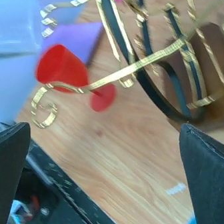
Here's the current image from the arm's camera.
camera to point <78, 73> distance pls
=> 48.7 centimeters from the camera.
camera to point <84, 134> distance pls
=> 59.9 centimeters from the camera.
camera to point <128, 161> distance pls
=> 49.8 centimeters from the camera.
